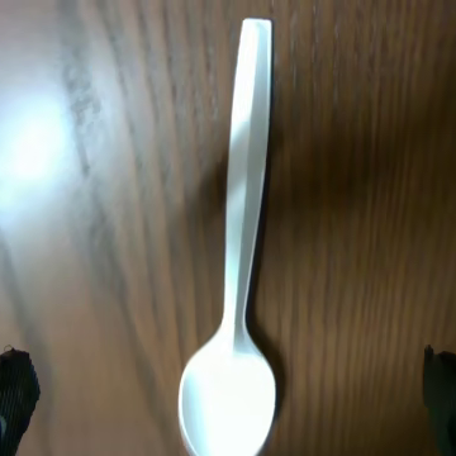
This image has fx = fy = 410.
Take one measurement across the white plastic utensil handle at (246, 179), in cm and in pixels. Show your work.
Real size: about 1.1 cm
Edges: (228, 178), (262, 180)
Size in pixels = sqrt((262 - 228)^2 + (180 - 178)^2) = 34 px
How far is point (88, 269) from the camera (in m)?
0.150
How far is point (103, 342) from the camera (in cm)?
16.4
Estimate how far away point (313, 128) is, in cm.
12.6
